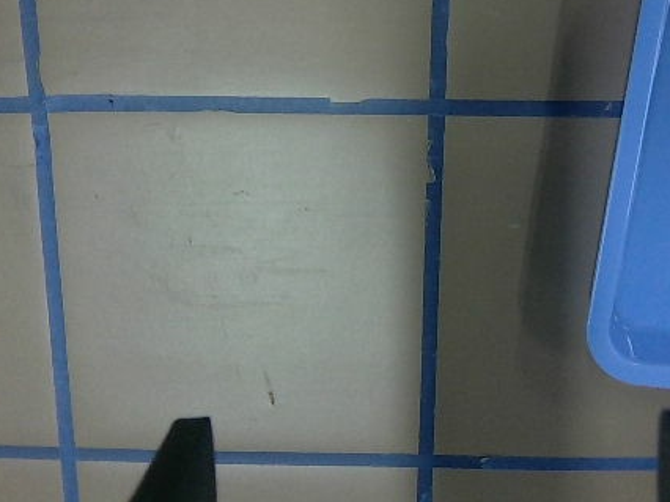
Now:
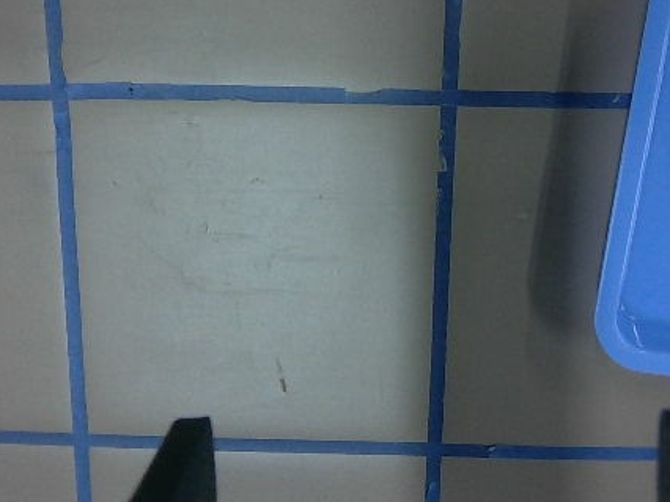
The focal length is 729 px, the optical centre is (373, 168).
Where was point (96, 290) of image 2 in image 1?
[80, 304]
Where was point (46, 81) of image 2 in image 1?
[24, 93]
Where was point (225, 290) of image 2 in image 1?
[211, 303]
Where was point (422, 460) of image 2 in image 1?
[413, 471]
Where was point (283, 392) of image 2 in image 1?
[272, 405]
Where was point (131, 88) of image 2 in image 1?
[111, 100]
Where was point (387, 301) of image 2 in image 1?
[376, 313]
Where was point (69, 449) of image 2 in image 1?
[56, 463]
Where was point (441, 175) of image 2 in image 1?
[429, 186]
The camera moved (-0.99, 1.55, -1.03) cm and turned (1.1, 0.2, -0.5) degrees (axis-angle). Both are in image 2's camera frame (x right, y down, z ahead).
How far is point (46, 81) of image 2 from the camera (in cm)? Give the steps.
Same point in image 1: (24, 93)
Lens distortion: small
Without the rotation = (24, 93) rotated by (-1.1, -0.2, 0.5) degrees = (22, 104)
Disparity in x = 22 - 46 = -24 px
Pixels from centre = 22 - 373 = -351 px
Depth = (focal length × move right - pixels from centre × move ahead) / disparity = (729 × (-0.99) - (-351) × (-1.03)) / (-24) = (-721.71 - 361.53) / (-24) = -1083.24 / (-24) = 45.1 cm
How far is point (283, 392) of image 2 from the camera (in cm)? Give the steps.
Same point in image 1: (272, 405)
Lens distortion: small
Without the rotation = (272, 405) rotated by (-1.1, -0.2, 0.5) degrees = (267, 420)
Disparity in y = 420 - 392 = 28 px
Pixels from centre = 420 - 168 = 252 px
Depth = (focal length × move down - pixels from centre × move ahead) / disparity = (729 × 1.55 - 252 × (-1.03)) / 28 = (1129.95 - (-259.56)) / 28 = 1389.51 / 28 = 49.6 cm
